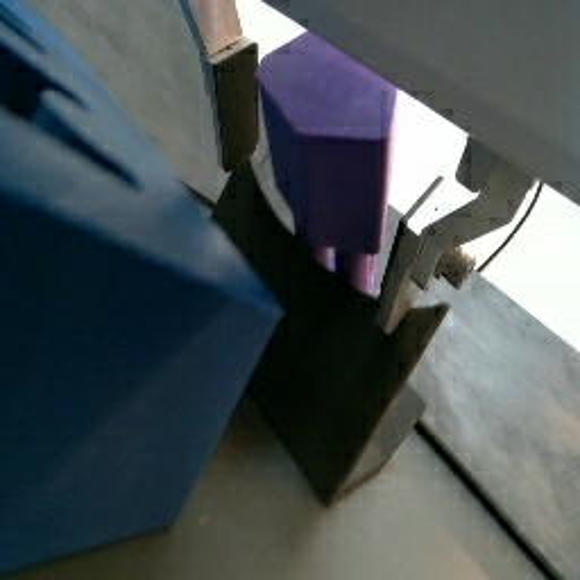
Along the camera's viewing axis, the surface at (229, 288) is 0.065 metres out.
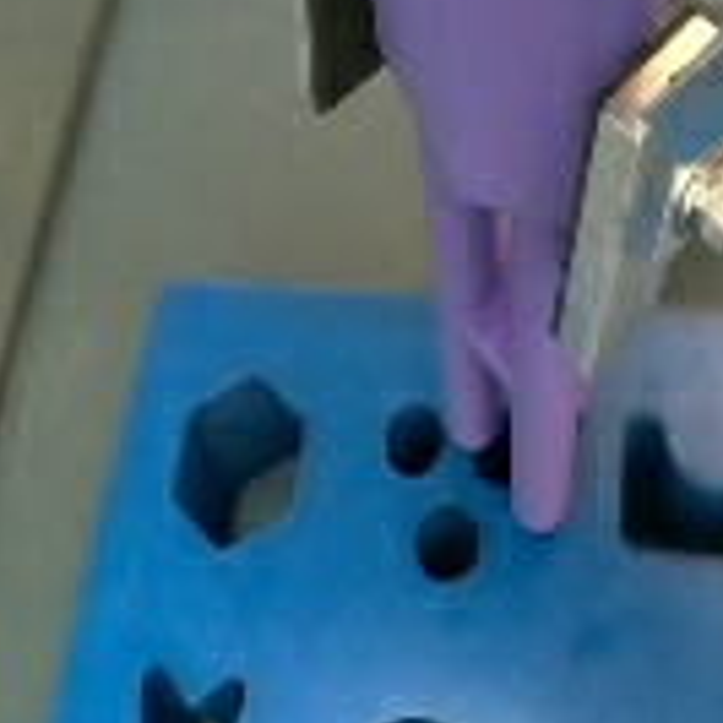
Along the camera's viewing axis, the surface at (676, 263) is 0.316 metres out.
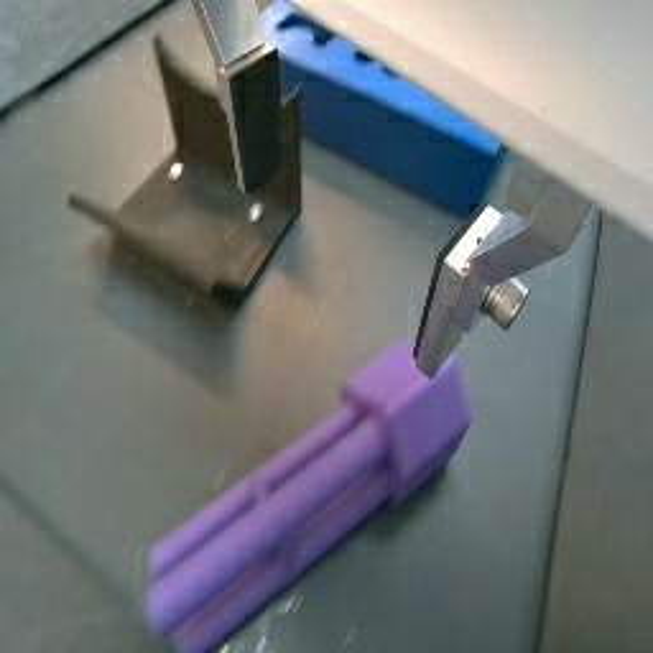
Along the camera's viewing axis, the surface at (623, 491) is 0.185 metres out.
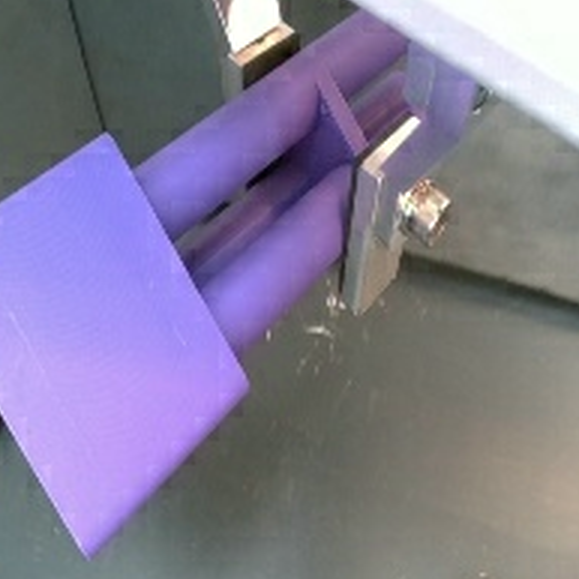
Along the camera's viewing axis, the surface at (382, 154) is 0.120 metres out.
